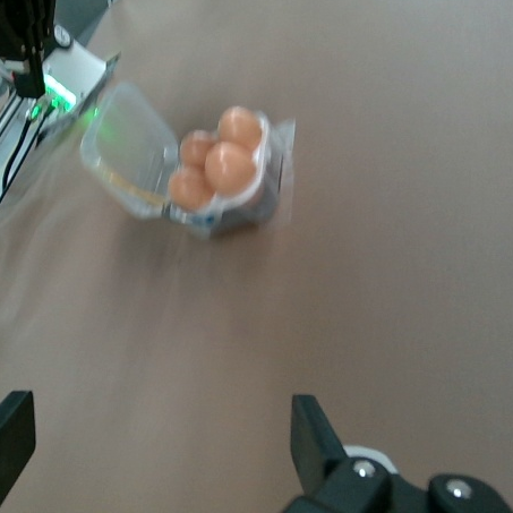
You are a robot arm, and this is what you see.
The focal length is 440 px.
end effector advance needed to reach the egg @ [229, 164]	0.213 m
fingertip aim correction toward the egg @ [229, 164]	0.041 m to the right, 0.101 m up
